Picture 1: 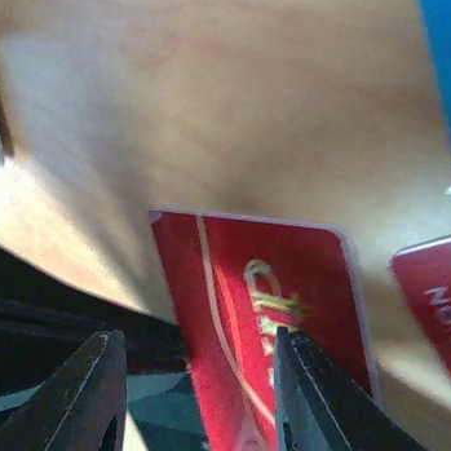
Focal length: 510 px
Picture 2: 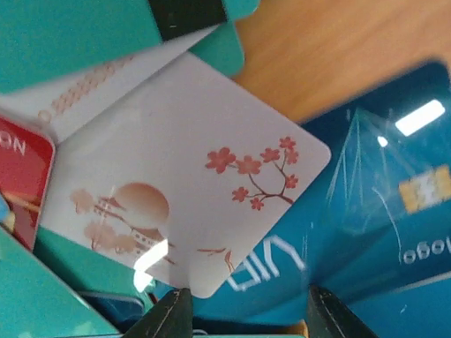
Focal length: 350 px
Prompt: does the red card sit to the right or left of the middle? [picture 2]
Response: Left.

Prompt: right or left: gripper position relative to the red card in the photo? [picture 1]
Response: Left.

